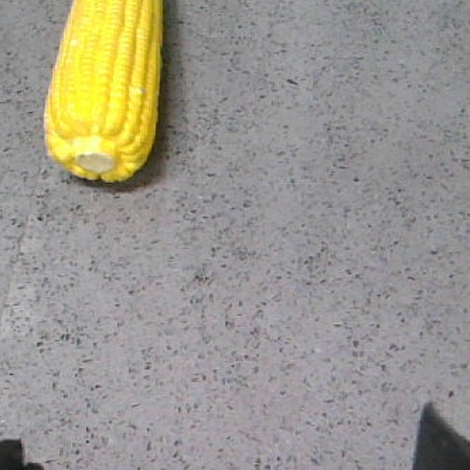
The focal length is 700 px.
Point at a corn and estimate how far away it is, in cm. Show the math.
Position in the image: (105, 84)
Opposite edges: (53, 70), (159, 78)
Size in pixels = √((159 - 53)² + (78 - 70)²) = 106 px
Real size ≈ 4.9 cm
Depth = focal length × real size / size in pixels = 700 × 4.9 / 106 = 32.4 cm
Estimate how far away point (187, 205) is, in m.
0.332
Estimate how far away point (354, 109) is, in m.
0.365
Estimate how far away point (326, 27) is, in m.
0.401
